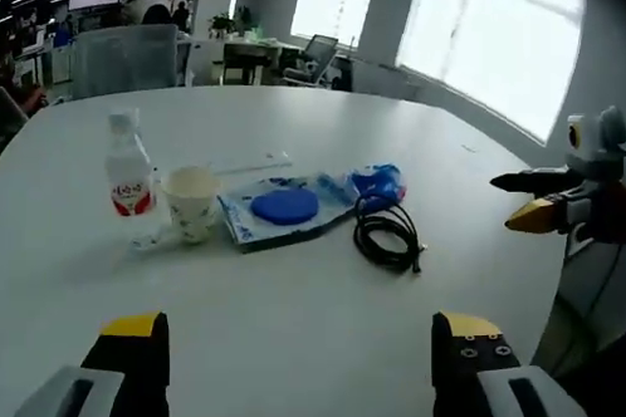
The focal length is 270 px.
Input: Compared with the paper cup, which side edge of the frame is the blue disc closer to, right or left? Return JSON.
Output: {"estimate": "right"}
Input: Suppose the image were accidentally flipped horizontally. Would the blue tissue pack then show up to the left or right of the paper cup? Return JSON.
Output: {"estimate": "left"}
Input: A gripper starting at the camera moves straight at a fixed speed. Which of the white power strip or the paper cup takes more time to reach? Return JSON.
Output: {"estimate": "the white power strip"}
Input: If the white power strip rolls and bumps the blue tissue pack, does the blue tissue pack get pushed left or right as the camera sees it? Return JSON.
Output: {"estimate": "right"}
